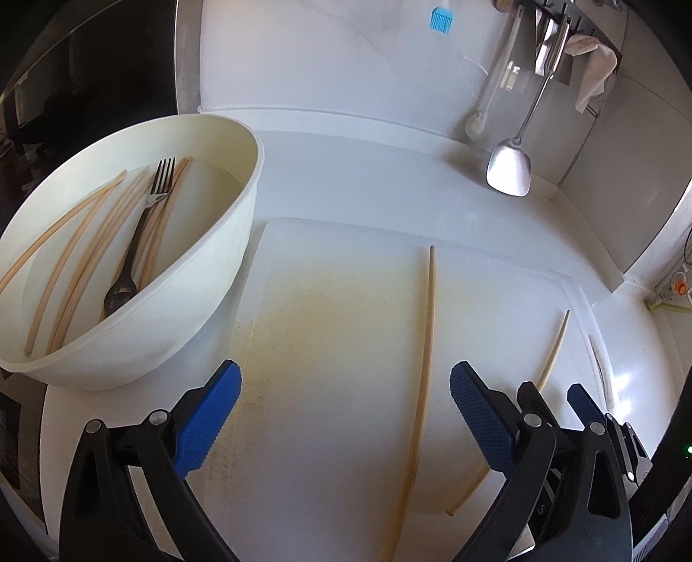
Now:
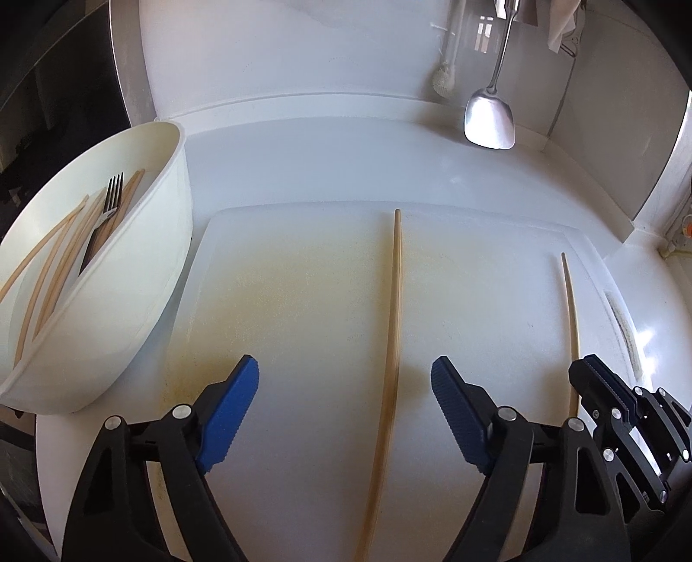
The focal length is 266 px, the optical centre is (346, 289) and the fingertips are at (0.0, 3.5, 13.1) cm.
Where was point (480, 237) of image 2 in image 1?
[493, 278]
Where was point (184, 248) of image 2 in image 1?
[244, 248]
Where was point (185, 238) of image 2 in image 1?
[246, 239]
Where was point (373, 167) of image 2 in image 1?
[408, 201]
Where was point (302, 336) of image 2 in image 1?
[350, 348]
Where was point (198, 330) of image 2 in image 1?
[259, 330]
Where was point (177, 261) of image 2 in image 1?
[239, 259]
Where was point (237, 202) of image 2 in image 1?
[290, 213]
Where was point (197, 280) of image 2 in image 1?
[259, 281]
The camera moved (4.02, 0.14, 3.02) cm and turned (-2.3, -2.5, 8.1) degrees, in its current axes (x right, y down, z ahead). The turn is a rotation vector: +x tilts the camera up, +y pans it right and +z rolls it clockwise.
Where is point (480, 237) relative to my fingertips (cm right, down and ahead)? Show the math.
Match in image 1: (493, 278)
Lens distortion: too large to triangulate
Depth by eye ≈ 18.6 cm
Right of the camera ≈ 10.5 cm
Down from the camera ≈ -4.1 cm
From the fingertips = (right, down, depth) − fingertips = (10.5, -4.1, 18.6) − (0.0, 3.5, 13.1) = (10.5, -7.6, 5.5) cm
Between the fingers? no
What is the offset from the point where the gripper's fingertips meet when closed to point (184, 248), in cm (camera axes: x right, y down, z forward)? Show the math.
Match in image 1: (244, 248)
Lens distortion: too large to triangulate
Depth by eye ≈ 15.5 cm
Right of the camera ≈ -11.0 cm
Down from the camera ≈ -2.7 cm
From the fingertips = (right, down, depth) − fingertips = (-11.0, -2.7, 15.5) − (0.0, 3.5, 13.1) = (-11.0, -6.2, 2.4) cm
Between the fingers? no
